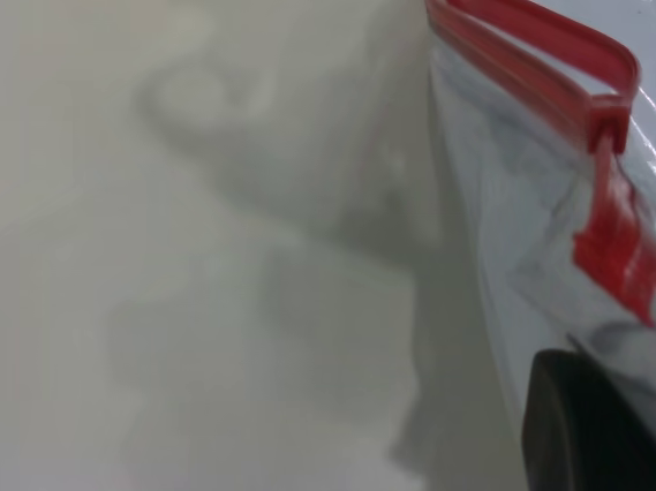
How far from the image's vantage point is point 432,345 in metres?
0.237

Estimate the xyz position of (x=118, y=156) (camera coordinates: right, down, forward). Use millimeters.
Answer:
(-80, -34, 269)

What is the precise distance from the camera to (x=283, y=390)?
0.235 meters

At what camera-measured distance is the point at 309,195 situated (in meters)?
0.260

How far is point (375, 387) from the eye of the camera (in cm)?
23.3

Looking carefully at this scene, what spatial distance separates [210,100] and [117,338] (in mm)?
98

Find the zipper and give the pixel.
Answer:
[608,247]

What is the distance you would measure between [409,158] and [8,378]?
0.524ft

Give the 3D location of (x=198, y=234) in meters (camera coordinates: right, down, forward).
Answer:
(-0.047, -0.004, 0.256)

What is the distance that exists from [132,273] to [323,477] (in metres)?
0.097

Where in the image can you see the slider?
[608, 131]

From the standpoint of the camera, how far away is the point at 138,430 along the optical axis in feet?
0.759

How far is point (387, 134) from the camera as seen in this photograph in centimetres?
26.7

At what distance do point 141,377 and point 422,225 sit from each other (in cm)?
11.1

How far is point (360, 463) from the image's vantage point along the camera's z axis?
0.224 m

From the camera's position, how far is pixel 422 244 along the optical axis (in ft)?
0.820
